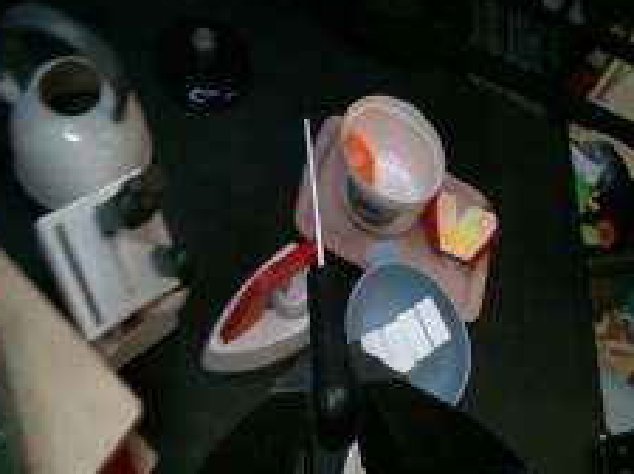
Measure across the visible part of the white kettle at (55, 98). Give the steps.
Actual span ≈ 10.5 cm
Endpoints: (12, 117), (121, 70)
Apparent span = √((121 − 12)² + (117 − 70)²) = 119 px
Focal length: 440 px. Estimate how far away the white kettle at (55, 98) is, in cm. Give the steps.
Depth = focal length × actual span ÷ apparent span = 440 × 10.5 ÷ 119 = 38.8 cm
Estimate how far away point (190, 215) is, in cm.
43.4
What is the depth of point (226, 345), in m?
0.375
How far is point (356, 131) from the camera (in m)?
0.477
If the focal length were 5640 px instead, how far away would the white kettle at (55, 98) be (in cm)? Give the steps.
Depth = focal length × actual span ÷ apparent span = 5640 × 10.5 ÷ 119 = 497.6 cm
